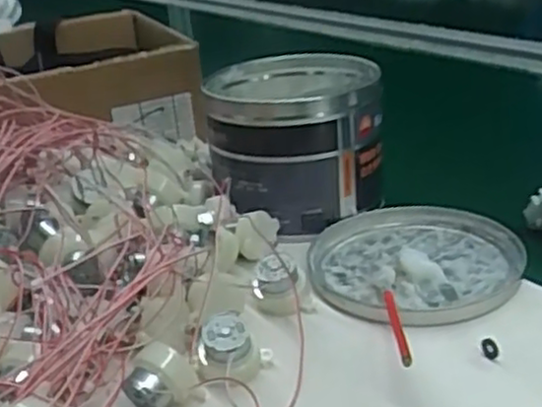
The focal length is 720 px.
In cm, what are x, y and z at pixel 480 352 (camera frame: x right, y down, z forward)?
(10.7, 7.6, 36.7)

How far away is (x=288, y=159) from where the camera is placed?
480 millimetres

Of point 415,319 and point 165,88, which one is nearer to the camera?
point 415,319

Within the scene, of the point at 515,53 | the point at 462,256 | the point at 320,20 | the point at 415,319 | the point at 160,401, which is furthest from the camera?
the point at 320,20

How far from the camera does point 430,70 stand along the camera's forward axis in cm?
105.5

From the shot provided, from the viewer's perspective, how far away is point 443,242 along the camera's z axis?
48.2 cm

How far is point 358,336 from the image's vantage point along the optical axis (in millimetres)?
397

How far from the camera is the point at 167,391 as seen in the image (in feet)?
1.097

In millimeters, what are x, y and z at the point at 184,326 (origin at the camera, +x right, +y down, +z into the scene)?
(-47, 68, 390)

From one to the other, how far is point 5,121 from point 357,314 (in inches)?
10.24

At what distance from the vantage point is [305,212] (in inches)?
19.45

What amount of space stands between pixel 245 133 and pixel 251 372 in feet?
0.586

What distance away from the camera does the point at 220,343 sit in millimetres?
354

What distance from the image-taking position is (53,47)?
0.771m

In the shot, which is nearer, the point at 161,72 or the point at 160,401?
the point at 160,401

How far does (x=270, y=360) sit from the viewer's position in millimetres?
374

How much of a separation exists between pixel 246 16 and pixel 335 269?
44.67 inches

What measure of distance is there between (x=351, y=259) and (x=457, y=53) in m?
0.633

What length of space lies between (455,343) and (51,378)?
0.672 feet

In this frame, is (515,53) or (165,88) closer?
(165,88)

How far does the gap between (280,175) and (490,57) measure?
59.3 centimetres

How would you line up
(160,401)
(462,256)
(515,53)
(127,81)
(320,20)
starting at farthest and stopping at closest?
(320,20)
(515,53)
(127,81)
(462,256)
(160,401)

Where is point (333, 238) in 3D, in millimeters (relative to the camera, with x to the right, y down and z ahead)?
(43, 24, 491)
